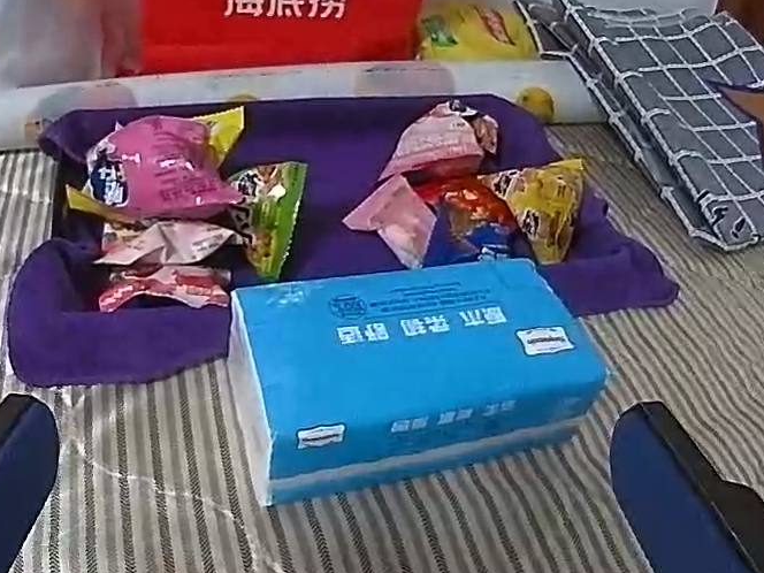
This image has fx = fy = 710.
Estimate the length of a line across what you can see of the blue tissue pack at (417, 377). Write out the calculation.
True size ≈ 9.3 cm
Edge pixels: (397, 272), (436, 470)
Size in pixels = sqrt((436 - 397)^2 + (470 - 272)^2) = 202 px
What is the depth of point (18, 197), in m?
0.446
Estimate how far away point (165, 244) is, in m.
0.358
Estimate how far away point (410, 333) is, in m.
0.299
